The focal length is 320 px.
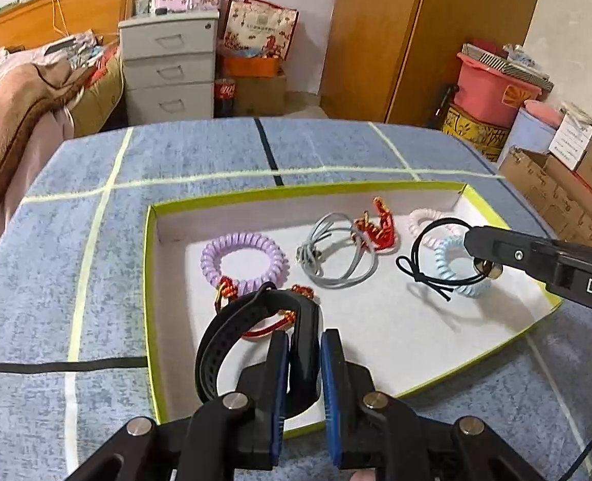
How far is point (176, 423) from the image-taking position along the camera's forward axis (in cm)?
6.8

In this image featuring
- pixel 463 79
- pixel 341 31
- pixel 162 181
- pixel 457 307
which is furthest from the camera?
pixel 341 31

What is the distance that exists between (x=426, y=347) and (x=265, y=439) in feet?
0.472

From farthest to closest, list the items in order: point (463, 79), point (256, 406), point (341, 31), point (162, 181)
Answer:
point (341, 31), point (463, 79), point (162, 181), point (256, 406)

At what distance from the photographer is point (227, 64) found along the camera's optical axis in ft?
4.261

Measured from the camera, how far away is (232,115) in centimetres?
149.0

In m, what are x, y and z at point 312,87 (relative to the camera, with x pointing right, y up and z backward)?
(0.092, 0.906, -1.709)

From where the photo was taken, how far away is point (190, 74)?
1.093 metres

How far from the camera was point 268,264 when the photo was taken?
20.4 cm

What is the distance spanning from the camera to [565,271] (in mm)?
97

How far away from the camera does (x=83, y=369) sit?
0.437ft

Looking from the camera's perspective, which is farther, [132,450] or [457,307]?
[457,307]

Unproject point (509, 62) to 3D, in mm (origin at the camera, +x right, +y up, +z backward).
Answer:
(691, 598, -732)

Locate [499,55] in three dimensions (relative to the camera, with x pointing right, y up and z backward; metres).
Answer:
(0.691, 0.654, -0.776)

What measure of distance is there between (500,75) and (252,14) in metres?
1.110

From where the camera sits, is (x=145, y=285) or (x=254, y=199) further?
(x=254, y=199)

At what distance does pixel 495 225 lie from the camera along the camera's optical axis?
0.794 feet

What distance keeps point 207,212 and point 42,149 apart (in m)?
0.563

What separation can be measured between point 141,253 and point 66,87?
3.212 feet

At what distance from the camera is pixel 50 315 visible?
5.91 inches

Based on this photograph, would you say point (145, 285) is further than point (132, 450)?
Yes

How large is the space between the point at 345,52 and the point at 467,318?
146.6 centimetres

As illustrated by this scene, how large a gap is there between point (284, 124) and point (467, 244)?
0.265 m
